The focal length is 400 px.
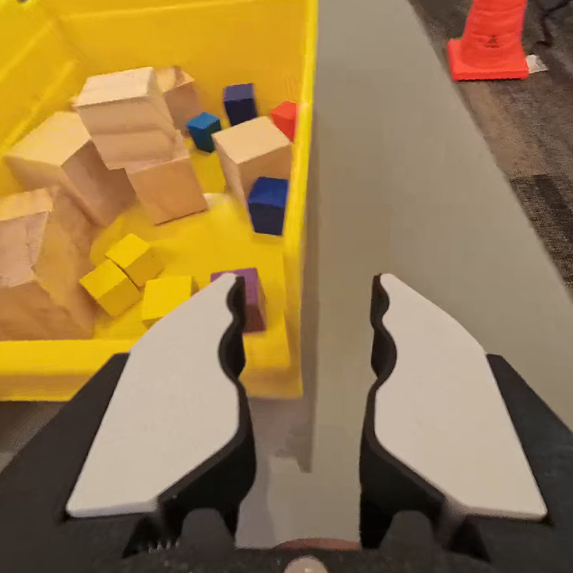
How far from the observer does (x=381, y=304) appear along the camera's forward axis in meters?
0.113

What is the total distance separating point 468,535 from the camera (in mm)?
58

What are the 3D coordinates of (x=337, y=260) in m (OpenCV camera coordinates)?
(0.033, -0.015, 0.244)

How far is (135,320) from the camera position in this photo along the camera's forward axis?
0.231 metres

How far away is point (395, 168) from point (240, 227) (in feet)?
0.400

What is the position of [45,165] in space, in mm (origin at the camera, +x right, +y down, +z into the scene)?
(-142, -71, 252)

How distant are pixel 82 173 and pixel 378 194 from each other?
7.52 inches

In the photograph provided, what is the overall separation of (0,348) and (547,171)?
1.488 metres

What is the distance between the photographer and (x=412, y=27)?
424mm

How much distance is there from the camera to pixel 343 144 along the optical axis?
315 mm

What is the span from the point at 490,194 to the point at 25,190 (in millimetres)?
308

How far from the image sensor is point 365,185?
11.13 inches

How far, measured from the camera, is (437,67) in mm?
370

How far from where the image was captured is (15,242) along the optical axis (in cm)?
20.9

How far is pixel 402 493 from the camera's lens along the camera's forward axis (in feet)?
0.215

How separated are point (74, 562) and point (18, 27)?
14.22 inches

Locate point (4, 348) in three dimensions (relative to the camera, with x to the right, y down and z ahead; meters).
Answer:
(-0.115, 0.026, 0.171)
